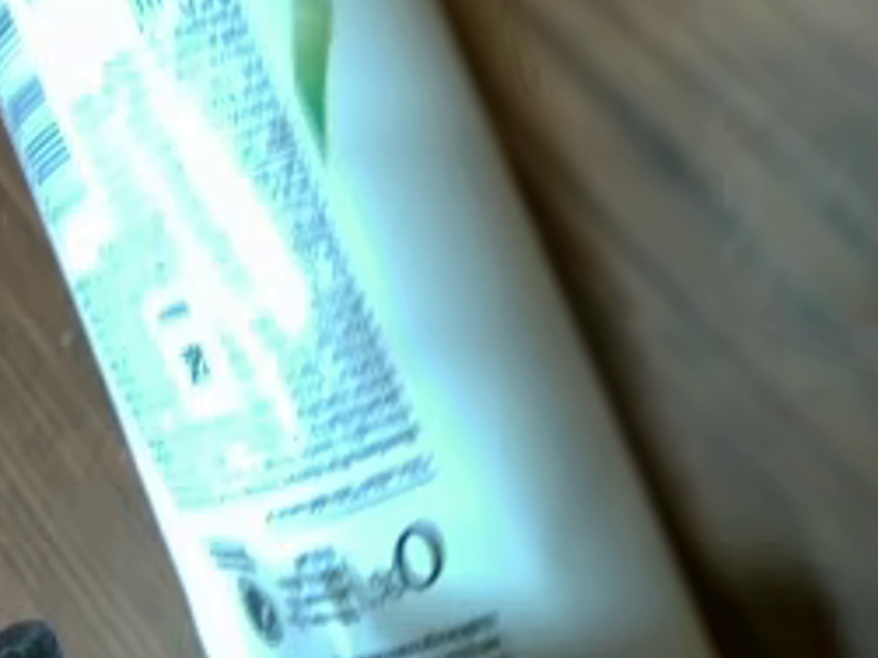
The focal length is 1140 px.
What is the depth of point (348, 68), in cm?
11.2
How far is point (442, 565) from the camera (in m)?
0.108
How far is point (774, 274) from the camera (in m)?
0.128
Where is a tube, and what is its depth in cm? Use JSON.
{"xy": [456, 649], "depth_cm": 10.7}
